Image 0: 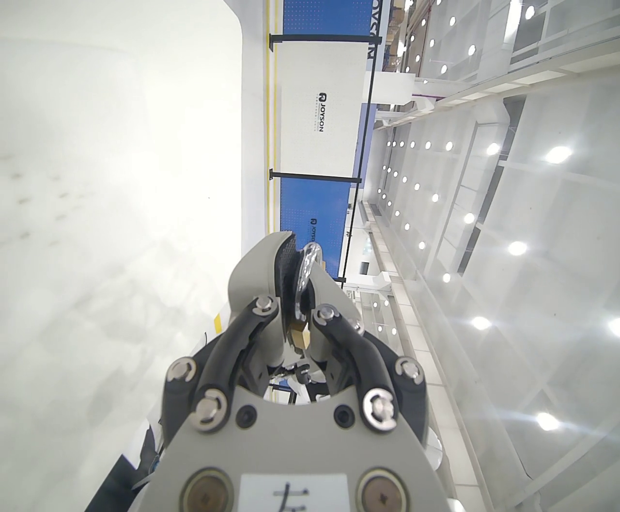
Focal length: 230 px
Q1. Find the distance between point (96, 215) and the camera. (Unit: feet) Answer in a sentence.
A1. I'd say 0.7 ft.

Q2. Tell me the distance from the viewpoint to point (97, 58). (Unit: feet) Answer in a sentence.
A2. I'd say 0.6 ft.

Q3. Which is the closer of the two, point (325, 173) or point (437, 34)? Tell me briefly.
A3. Going with point (325, 173).

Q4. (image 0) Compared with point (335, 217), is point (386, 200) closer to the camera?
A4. No

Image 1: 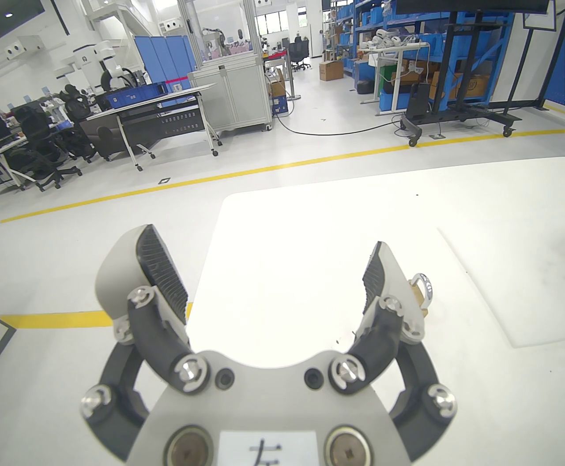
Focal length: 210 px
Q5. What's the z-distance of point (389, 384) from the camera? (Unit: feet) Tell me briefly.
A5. Approximately 0.6 ft.

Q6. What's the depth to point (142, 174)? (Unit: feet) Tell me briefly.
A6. 8.8 ft.

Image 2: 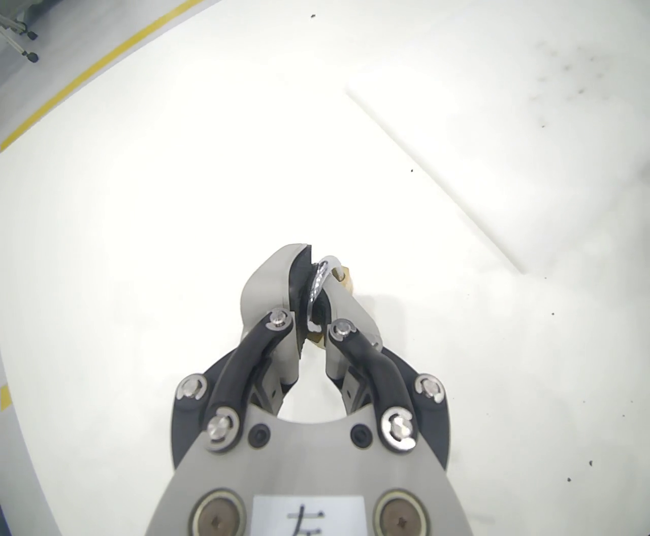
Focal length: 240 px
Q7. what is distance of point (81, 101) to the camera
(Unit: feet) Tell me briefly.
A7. About 0.8 ft.

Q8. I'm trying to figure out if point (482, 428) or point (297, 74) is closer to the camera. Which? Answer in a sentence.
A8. Pretty sure it's point (482, 428).

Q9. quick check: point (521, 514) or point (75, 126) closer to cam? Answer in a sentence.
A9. Point (521, 514) is closer.

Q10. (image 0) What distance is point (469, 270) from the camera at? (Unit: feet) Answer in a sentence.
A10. Point (469, 270) sits about 27.5 ft away.

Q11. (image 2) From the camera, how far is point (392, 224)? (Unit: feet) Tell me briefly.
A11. 0.6 ft, roughly.

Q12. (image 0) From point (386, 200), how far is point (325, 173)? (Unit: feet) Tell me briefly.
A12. approx 34.6 ft

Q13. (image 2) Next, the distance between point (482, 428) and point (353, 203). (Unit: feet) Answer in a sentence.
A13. I get 0.6 ft.

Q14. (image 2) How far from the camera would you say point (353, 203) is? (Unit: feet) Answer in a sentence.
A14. The depth is 0.6 ft.

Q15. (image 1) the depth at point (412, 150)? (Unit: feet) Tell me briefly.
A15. Looks like 6.7 ft.

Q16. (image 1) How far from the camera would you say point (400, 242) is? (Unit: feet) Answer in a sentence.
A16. It's roughly 1.1 ft from the lens.

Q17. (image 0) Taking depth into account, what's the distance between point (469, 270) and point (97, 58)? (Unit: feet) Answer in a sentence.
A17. I get 34.2 ft.

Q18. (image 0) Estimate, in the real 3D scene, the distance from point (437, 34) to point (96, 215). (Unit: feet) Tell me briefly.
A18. approx 47.8 ft

